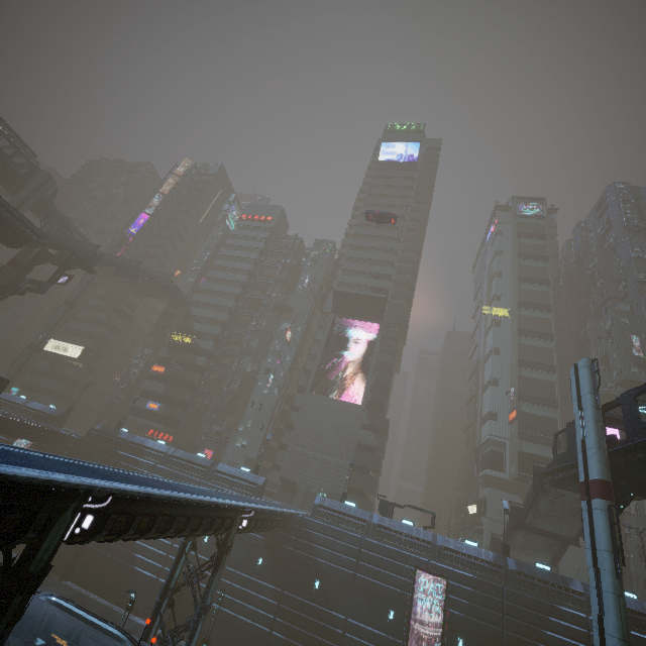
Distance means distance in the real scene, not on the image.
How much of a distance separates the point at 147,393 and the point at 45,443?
15.9 meters

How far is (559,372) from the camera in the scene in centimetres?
5438

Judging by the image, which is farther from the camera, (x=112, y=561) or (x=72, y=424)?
(x=72, y=424)

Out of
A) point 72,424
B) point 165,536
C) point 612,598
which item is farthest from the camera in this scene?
point 72,424

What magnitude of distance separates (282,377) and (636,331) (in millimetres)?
57914

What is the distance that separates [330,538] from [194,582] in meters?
15.0

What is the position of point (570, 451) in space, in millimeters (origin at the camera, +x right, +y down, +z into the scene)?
(18844, 9787, 24562)

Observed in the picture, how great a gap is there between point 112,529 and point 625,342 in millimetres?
68589

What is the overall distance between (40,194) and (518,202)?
299ft

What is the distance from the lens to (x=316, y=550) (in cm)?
3020

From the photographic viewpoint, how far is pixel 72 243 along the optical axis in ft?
135

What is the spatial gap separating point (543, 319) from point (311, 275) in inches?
1690

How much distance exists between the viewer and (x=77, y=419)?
61812mm

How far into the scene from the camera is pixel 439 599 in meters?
27.2

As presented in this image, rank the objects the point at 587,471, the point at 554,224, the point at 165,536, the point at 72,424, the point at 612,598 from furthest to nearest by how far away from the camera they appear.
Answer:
the point at 554,224
the point at 72,424
the point at 587,471
the point at 612,598
the point at 165,536

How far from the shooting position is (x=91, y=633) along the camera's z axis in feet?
82.4

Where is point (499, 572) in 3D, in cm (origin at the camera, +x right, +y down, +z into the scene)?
(1527, 2166, 2800)

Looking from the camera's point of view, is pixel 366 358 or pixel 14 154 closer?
pixel 14 154

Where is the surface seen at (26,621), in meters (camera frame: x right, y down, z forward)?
(-16.02, 16.13, 17.47)

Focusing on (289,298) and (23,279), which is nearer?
(23,279)

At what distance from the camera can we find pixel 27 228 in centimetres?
3600

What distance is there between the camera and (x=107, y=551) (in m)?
32.8

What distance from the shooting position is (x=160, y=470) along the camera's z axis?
3625 centimetres
